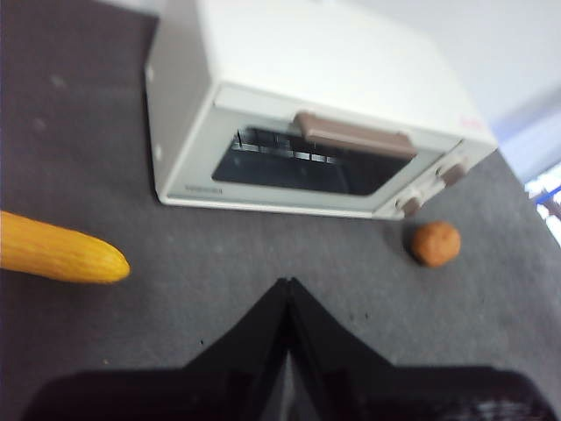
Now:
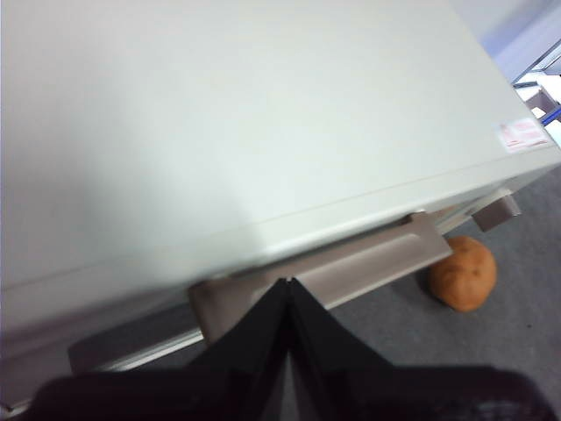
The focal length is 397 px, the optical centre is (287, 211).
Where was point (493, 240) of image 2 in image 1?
[465, 242]
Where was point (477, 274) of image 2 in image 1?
[445, 238]
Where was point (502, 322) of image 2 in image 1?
[462, 291]
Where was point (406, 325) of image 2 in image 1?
[390, 265]
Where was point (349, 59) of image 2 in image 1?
[382, 57]
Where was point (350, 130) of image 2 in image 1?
[377, 82]
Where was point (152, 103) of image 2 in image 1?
[295, 41]
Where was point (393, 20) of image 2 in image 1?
[409, 51]
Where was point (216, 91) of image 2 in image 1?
[319, 46]
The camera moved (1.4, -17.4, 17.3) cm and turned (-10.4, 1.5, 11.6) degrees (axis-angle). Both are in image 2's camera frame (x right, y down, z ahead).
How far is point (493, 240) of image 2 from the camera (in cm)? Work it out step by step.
Same point in image 1: (465, 242)
Lens distortion: small
Corrected for the turn = (465, 242) rotated by (10.4, -1.5, -11.6) degrees = (450, 135)
Parallax in y = 135 - 240 = -105 px
Pixels from centre = 135 - 211 = -76 px
Depth = (focal length * move down - pixels from centre * move ahead) / parallax = (397 * (-17.4) - (-76) * 17.3) / (-105) = (-6907.8 - (-1314.8)) / (-105) = -5593 / (-105) = 53.3 cm
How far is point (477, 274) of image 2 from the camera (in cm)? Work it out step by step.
Same point in image 1: (445, 238)
Lens distortion: small
Corrected for the turn = (445, 238) rotated by (10.4, -1.5, -11.6) degrees = (430, 135)
Parallax in y = 135 - 274 = -139 px
Pixels from centre = 135 - 211 = -76 px
Depth = (focal length * move down - pixels from centre * move ahead) / parallax = (397 * (-17.4) - (-76) * 17.3) / (-139) = (-6907.8 - (-1314.8)) / (-139) = -5593 / (-139) = 40.2 cm
